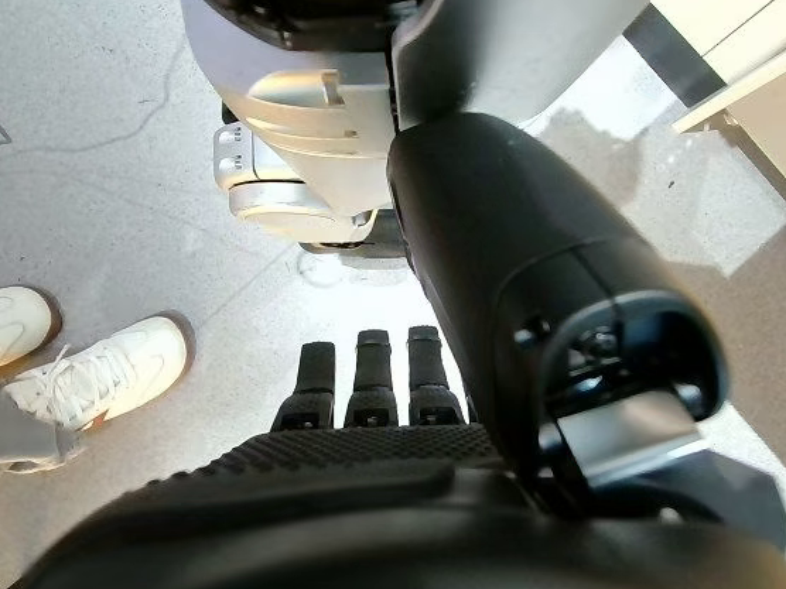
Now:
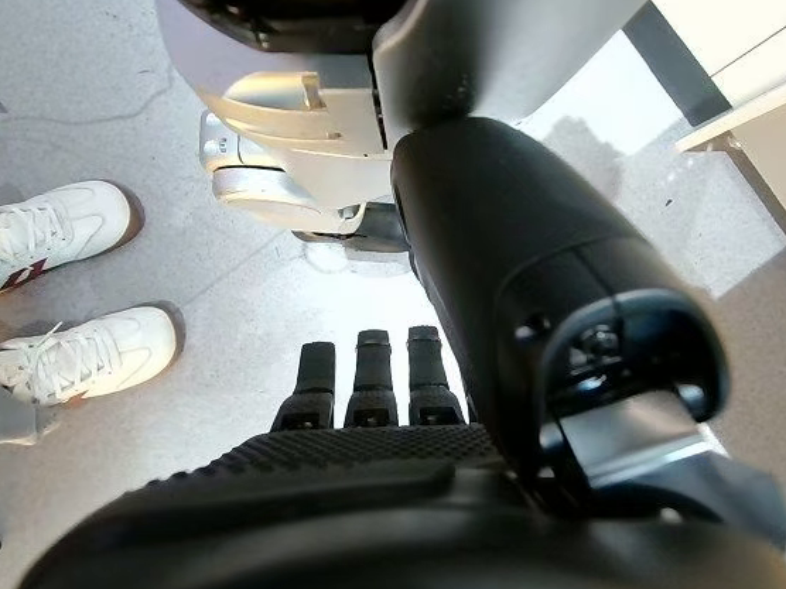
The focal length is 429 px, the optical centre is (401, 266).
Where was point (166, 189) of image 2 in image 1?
[173, 214]
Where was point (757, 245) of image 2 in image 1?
[763, 219]
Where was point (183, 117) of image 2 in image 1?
[186, 143]
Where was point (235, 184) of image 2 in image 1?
[250, 199]
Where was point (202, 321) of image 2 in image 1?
[218, 341]
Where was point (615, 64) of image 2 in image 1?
[604, 53]
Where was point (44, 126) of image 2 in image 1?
[50, 162]
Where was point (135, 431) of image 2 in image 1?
[159, 456]
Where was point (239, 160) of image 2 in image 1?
[254, 175]
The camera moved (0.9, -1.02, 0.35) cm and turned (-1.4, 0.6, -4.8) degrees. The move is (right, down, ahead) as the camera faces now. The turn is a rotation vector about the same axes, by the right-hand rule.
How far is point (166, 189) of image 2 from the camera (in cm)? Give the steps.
In image 1: (173, 214)
Lens distortion: small
Without the rotation = (173, 214) rotated by (1.4, -0.6, 4.8) degrees = (172, 184)
Disparity in x = 172 - 166 = 6 px, too small to triangulate
Estimated depth ≈ 74.0 cm
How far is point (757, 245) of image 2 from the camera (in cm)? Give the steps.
In image 1: (763, 219)
Lens distortion: small
Without the rotation = (763, 219) rotated by (1.4, -0.6, 4.8) degrees = (759, 239)
Disparity in y = 239 - 245 = -6 px, too small to triangulate
Estimated depth ≈ 80.5 cm
